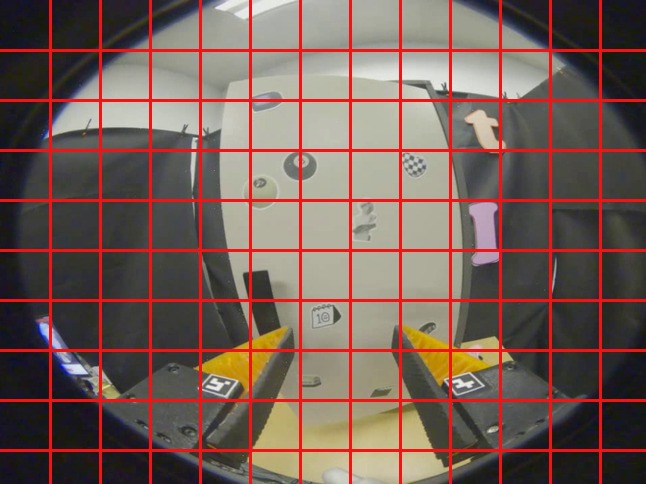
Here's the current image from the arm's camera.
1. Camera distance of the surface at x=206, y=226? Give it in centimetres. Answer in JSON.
{"value_cm": 108.3}
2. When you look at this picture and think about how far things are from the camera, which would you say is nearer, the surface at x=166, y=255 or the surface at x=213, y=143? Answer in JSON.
{"value": "surface at x=166, y=255"}
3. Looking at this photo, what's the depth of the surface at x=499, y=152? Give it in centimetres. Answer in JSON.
{"value_cm": 66.1}
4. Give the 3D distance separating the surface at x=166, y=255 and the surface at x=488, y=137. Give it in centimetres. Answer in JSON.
{"value_cm": 168.9}
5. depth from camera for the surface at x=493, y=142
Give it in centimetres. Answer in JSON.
{"value_cm": 66.4}
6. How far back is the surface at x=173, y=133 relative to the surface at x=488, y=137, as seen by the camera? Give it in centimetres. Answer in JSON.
{"value_cm": 16.2}
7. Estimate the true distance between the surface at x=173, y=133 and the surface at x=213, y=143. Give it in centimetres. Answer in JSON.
{"value_cm": 28.8}
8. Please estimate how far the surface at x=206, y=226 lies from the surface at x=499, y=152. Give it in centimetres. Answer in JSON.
{"value_cm": 157.3}
